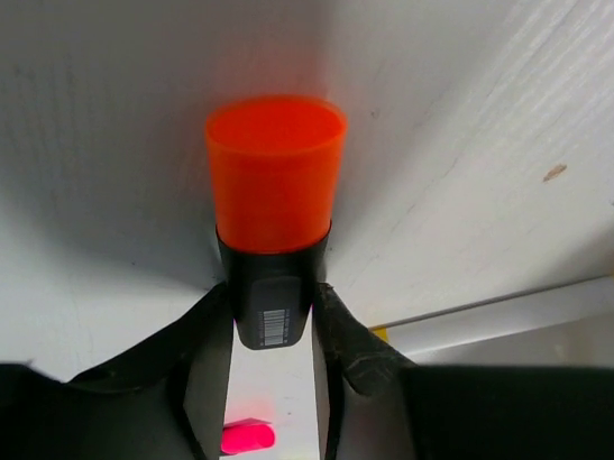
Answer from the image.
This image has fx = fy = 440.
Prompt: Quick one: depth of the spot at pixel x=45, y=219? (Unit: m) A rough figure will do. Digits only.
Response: 0.11

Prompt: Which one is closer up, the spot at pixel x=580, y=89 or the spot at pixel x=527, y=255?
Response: spot at pixel x=580, y=89

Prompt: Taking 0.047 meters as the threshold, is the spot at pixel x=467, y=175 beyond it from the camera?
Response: Yes.

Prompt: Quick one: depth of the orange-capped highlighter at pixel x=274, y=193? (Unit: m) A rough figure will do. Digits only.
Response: 0.09

